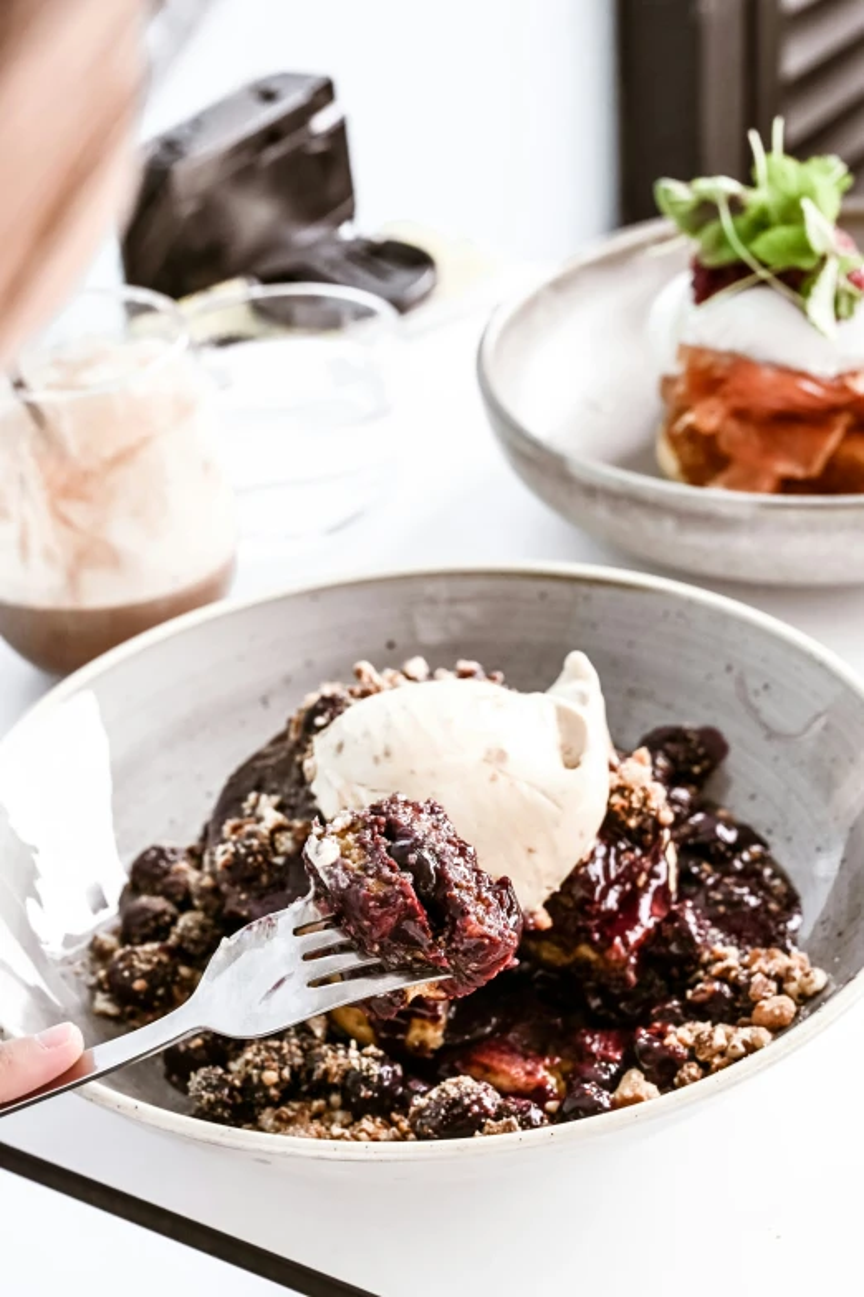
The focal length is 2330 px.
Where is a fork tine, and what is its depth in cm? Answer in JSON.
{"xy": [363, 990], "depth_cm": 46.5}
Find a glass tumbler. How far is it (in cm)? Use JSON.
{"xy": [302, 402], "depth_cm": 77.1}
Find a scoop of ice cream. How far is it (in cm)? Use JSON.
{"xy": [482, 766], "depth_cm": 52.0}
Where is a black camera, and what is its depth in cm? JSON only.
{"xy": [262, 202], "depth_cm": 86.9}
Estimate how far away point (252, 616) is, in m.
0.602
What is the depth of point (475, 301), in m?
0.849
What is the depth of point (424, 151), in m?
1.161
